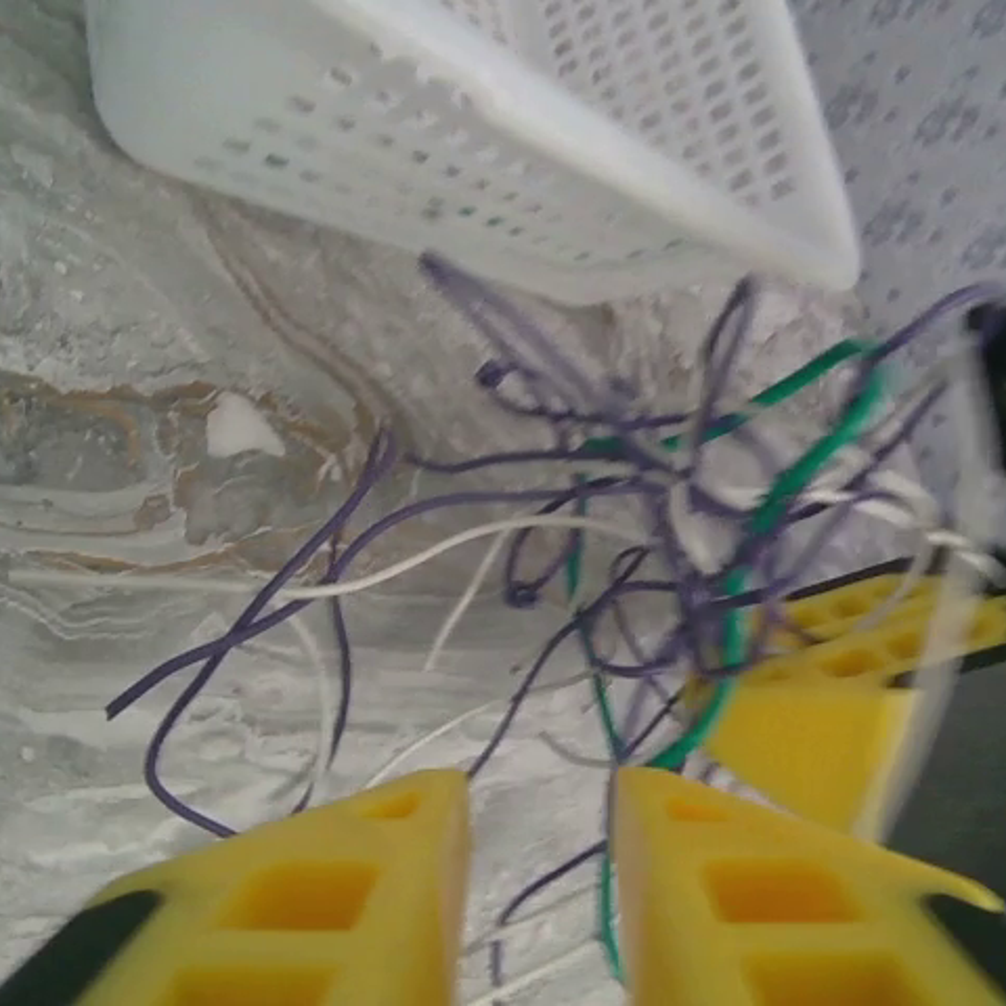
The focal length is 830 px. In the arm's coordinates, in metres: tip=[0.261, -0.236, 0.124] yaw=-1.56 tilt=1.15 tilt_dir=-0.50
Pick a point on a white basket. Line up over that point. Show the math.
White basket: pixel (589, 151)
Where the gripper would land: (126, 858)
Gap right in the image ≈ 0.020 m
Gap up in the image ≈ 0.130 m
Image right, in the arm's axes = (cos(yaw), sin(yaw)) = (cos(-1.56), sin(-1.56)) = (0.011, -1.000)
Image up, in the arm's axes = (-sin(yaw), cos(yaw)) = (1.000, 0.011)
Move = gap right × image right + gap up × image up = 0.020 × (0.011, -1.000) + 0.130 × (1.000, 0.011) = (0.130, -0.019) m
Target = tip + move = (0.261, -0.236) + (0.130, -0.019) = (0.391, -0.255) m
Distance to move = √(0.130² + (-0.019)²) = 0.131 m
Lined up before moving (within 0.02 m)? 0.131 ≥ 0.02, so no
